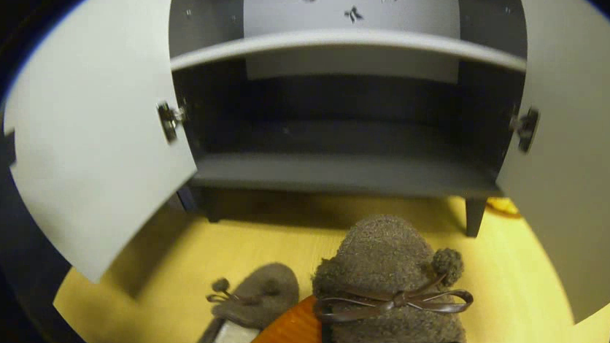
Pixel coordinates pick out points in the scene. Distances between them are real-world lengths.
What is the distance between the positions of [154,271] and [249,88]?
0.50 meters

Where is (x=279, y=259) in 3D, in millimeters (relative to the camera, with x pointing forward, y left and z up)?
(321, 40, -146)

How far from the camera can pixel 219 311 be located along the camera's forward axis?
6.50 inches

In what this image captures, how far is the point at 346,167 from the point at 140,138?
0.28 metres

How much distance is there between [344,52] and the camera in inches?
18.36

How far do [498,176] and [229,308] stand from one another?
1.184 feet

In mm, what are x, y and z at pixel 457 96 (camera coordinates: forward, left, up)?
(403, -322, 195)

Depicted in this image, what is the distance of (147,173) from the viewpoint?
243 mm

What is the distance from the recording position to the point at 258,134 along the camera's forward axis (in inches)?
18.40

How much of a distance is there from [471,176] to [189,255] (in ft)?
1.52

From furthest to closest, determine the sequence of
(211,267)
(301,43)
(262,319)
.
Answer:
(211,267) > (301,43) > (262,319)

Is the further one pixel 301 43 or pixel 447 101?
pixel 447 101

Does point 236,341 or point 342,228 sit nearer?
point 236,341

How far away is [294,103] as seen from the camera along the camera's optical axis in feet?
1.84

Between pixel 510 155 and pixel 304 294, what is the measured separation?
1.093 feet

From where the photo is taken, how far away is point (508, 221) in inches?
12.08

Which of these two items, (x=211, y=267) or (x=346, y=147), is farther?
(x=346, y=147)

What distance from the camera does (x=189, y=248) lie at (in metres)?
0.35

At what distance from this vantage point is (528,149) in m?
0.17

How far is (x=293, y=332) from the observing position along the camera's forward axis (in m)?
0.09

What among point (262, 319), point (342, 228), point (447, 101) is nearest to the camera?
point (262, 319)

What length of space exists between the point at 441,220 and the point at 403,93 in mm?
334

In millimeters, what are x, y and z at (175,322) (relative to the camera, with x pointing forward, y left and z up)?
(216, 191, -225)
